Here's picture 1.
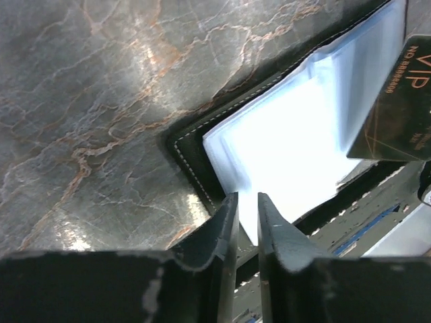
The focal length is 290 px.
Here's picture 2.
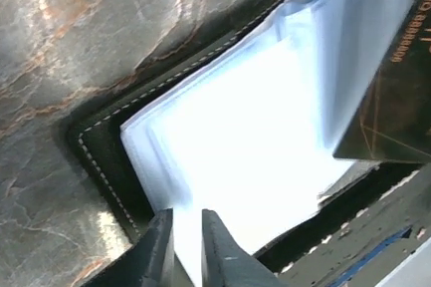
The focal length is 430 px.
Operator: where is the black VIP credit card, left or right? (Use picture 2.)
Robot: right
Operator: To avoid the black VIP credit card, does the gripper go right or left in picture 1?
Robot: left
